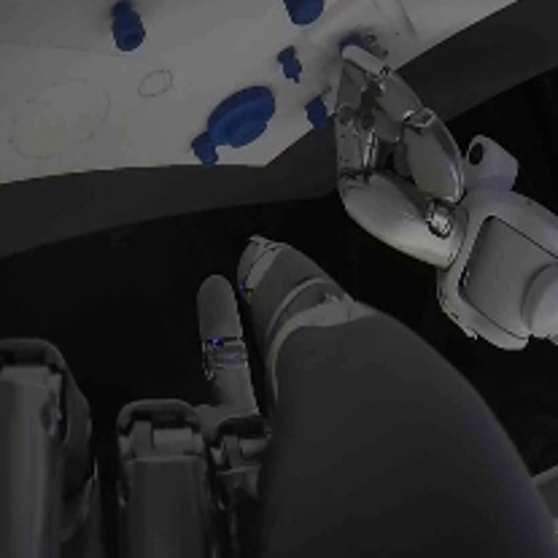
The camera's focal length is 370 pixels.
I need the actual distance from the spot at x=241, y=181 to the spot at x=413, y=14, not the on-screen one. In m, please. No need to be exact. Digits only.
Answer:
0.30
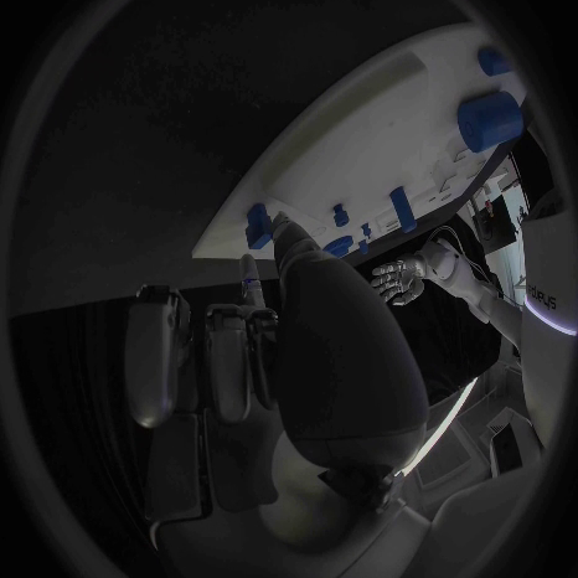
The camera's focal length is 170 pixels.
I need the actual distance from the spot at x=168, y=145 to the spot at x=340, y=216, not the on-screen one. In m, please. No need to be exact. Digits only.
Answer:
0.14
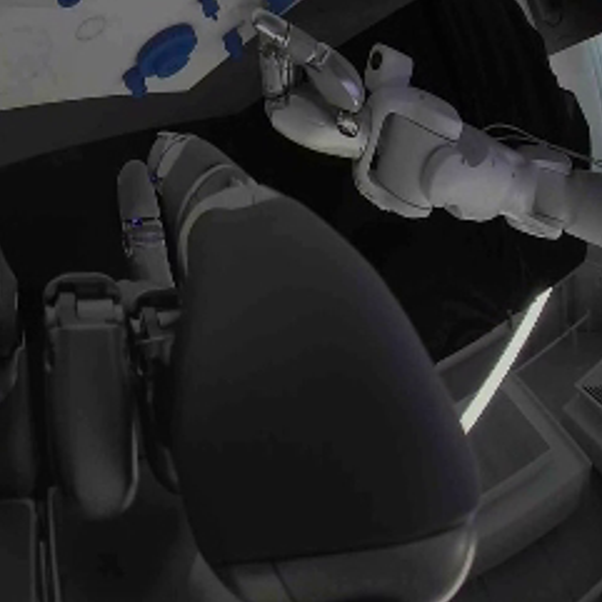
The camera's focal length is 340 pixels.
I need the actual distance from the spot at x=438, y=271 to the spot at x=148, y=16, not the on-screen one. In m, please. No need to be exact. Digits only.
Answer:
1.21
